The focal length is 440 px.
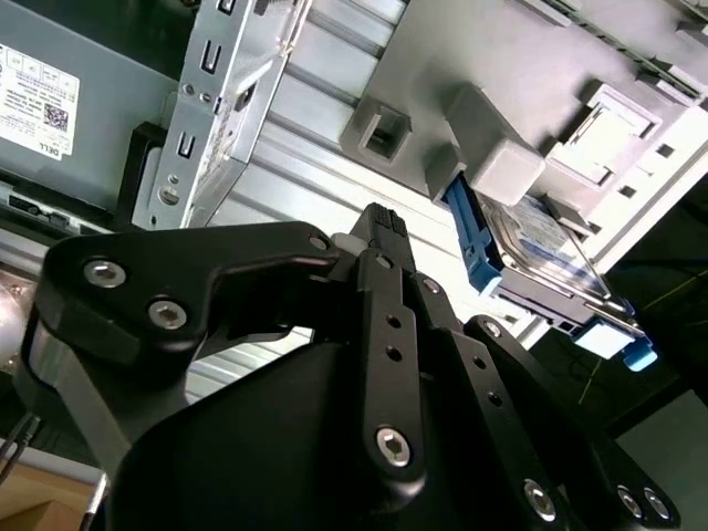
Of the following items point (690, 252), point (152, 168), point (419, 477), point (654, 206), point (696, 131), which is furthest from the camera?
point (690, 252)

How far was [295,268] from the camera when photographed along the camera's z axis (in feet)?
0.346

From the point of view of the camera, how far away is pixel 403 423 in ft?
0.227

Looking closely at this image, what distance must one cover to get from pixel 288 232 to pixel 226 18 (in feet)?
0.311

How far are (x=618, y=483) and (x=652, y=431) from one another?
2.016m

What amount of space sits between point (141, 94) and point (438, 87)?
21.4 cm

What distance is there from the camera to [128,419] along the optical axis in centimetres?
6.4

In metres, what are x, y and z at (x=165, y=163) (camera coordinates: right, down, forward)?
(-0.080, -0.043, 0.187)

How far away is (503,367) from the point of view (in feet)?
0.362

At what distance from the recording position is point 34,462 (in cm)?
92.8

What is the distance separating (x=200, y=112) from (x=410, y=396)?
147 mm

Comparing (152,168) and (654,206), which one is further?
(654,206)

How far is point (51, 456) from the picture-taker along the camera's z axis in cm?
96.0

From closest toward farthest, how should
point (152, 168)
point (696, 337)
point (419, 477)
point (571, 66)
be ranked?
1. point (419, 477)
2. point (152, 168)
3. point (571, 66)
4. point (696, 337)

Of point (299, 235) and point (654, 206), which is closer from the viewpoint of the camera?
point (299, 235)

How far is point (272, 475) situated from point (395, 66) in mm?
311

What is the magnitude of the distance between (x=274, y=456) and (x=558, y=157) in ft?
1.110

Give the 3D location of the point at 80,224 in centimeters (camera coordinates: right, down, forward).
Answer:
(-13.3, -1.9, 21.2)

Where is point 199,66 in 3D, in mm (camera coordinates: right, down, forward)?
(-58, -74, 165)

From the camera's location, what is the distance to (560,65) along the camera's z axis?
1.012ft

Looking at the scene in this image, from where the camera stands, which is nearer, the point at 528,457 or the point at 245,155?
the point at 528,457

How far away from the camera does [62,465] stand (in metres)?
0.956

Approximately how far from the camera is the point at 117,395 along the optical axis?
6.7 cm
